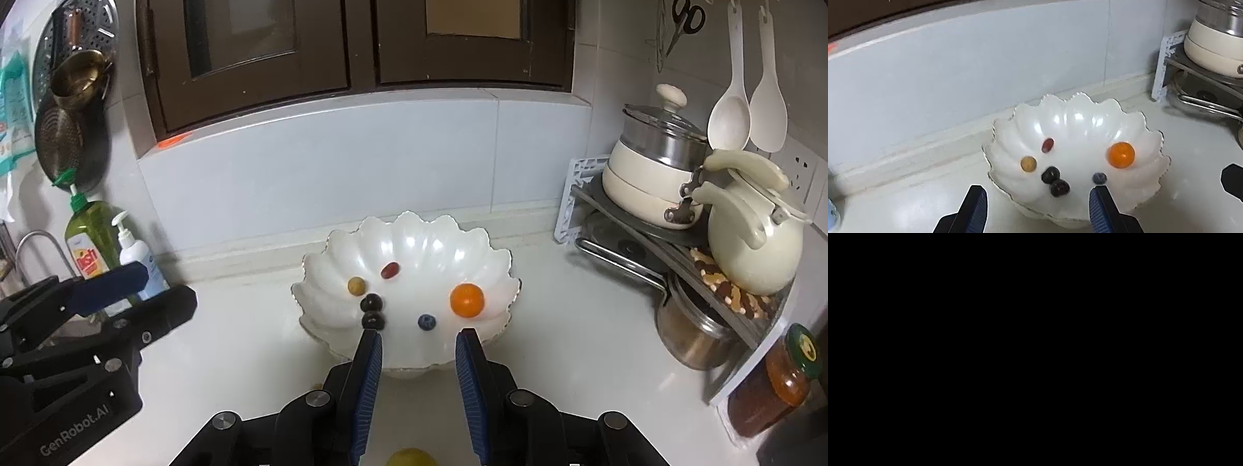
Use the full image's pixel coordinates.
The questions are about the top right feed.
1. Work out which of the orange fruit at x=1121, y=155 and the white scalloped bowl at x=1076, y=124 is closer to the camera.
the orange fruit
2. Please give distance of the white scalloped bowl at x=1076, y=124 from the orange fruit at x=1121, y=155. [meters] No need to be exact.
0.12 m
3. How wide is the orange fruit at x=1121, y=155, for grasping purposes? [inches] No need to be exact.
2 in
